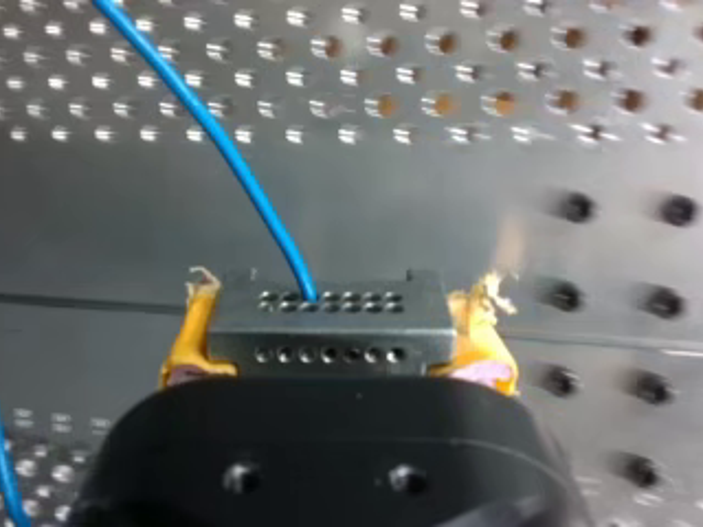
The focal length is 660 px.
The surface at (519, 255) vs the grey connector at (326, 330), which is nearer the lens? grey connector at (326, 330)
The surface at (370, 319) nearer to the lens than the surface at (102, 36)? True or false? true
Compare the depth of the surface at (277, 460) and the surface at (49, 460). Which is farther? surface at (49, 460)
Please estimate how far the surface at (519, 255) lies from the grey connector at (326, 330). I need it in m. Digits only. 0.135
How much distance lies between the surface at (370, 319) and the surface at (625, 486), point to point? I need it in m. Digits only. 0.167
